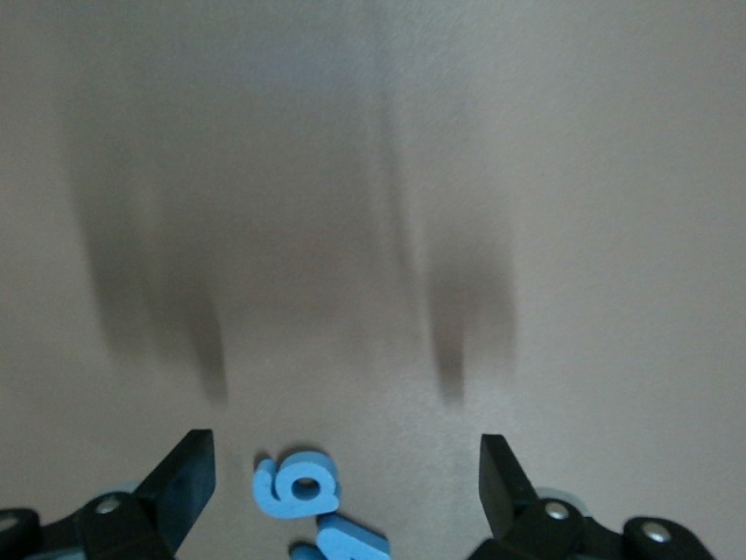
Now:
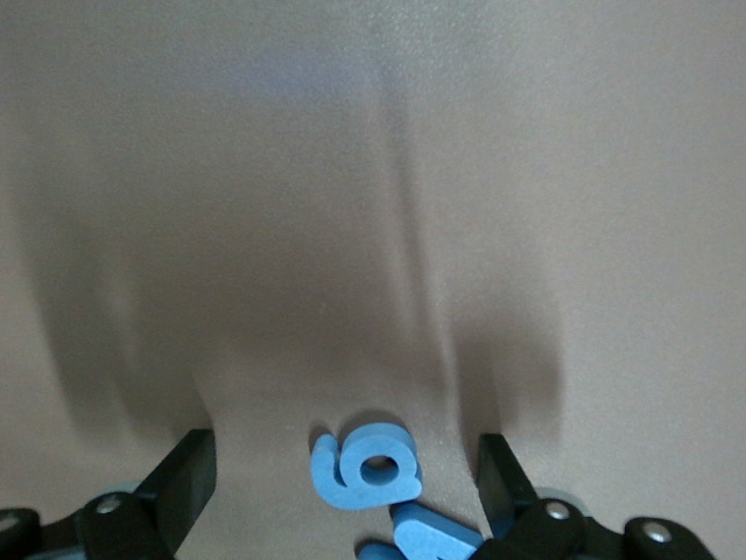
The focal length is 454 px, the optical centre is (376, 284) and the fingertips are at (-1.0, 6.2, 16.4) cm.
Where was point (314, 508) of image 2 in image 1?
[256, 516]
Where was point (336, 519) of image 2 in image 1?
[273, 526]
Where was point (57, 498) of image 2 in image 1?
[58, 498]
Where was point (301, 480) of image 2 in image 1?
[247, 493]
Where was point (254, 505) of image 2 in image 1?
[209, 513]
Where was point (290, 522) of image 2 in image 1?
[238, 526]
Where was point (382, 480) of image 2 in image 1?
[308, 496]
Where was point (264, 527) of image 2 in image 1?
[216, 530]
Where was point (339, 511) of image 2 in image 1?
[276, 519]
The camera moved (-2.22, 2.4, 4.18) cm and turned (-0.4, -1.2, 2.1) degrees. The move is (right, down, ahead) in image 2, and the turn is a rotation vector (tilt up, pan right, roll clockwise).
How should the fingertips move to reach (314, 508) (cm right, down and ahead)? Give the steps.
In image 1: (256, 516)
Lens distortion: small
Without the rotation = (256, 516) rotated by (0.4, 1.2, -2.1) degrees = (275, 515)
Shift in x = 275 - 314 = -39 px
Pixels from centre = 275 - 376 = -101 px
Depth = (focal length * move right - pixels from centre * move ahead) / shift = (454 * (-2.22) - (-101) * 4.18) / (-39) = (-1007.88 - (-422.18)) / (-39) = -585.7 / (-39) = 15.0 cm
Right of the camera = (x - centre x) * depth / focal length = (314 - 376) * 15.0 / 454 = -2.0 cm
Down from the camera = (y - centre y) * depth / focal length = (508 - 284) * 15.0 / 454 = 7.4 cm
Offset = (right, down, depth) - fingertips = (-2.0, 7.4, 15.0) - (-1.0, 6.2, 16.4) = (-1.0, 1.2, -1.4) cm
Is that point where the fingertips would close? maybe
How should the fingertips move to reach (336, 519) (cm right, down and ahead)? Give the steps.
In image 1: (273, 526)
Lens distortion: small
Without the rotation = (273, 526) rotated by (0.4, 1.2, -2.1) degrees = (292, 524)
Shift in x = 292 - 336 = -44 px
Pixels from centre = 292 - 376 = -84 px
Depth = (focal length * move right - pixels from centre * move ahead) / shift = (454 * (-2.22) - (-84) * 4.18) / (-44) = (-1007.88 - (-351.12)) / (-44) = -656.76 / (-44) = 14.9 cm
Right of the camera = (x - centre x) * depth / focal length = (336 - 376) * 14.9 / 454 = -1.3 cm
Down from the camera = (y - centre y) * depth / focal length = (519 - 284) * 14.9 / 454 = 7.7 cm
Offset = (right, down, depth) - fingertips = (-1.3, 7.7, 14.9) - (-1.0, 6.2, 16.4) = (-0.3, 1.5, -1.5) cm
Is that point where the fingertips would close? maybe
